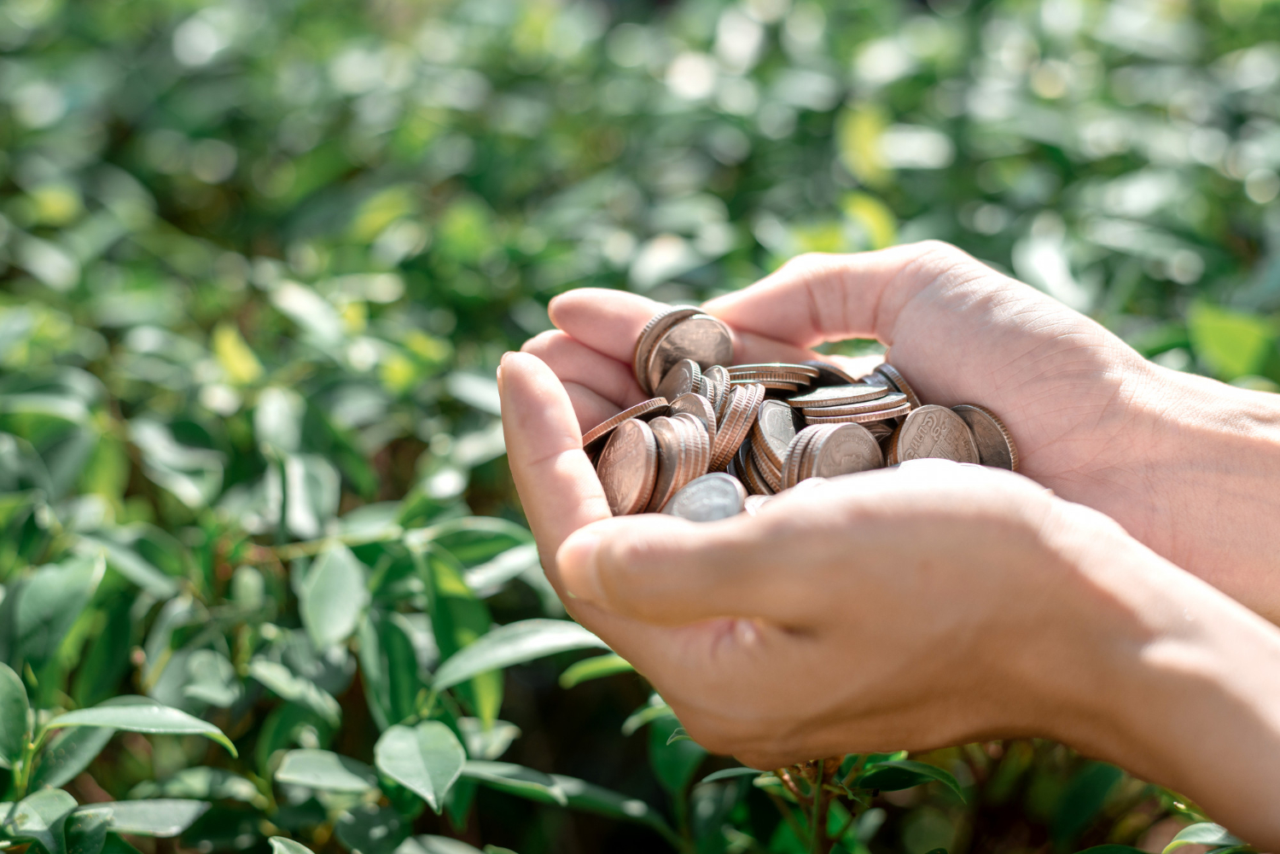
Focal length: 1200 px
How far into the scene is the spot at (1193,626), counting from the camera (centimetres)? Digits only.
Answer:
24.0
Need depth of the gold-colored coin at (629,467) from the camera. Answer in centimetres. Digits only.
Answer:
28.9
Let me know the depth of the silver coin at (708,498). Answer in centimetres. Digits only.
Answer:
28.1
depth of the coin at (859,407)
Answer in centimetres. Digits only.
Answer:
31.4
between the spot at (1198,505) and the spot at (1158,298) which is further from camera
Answer:
spot at (1158,298)
What distance separates the pile of coins from the camera (centimetres)? Digits only.
Answer:
31.4
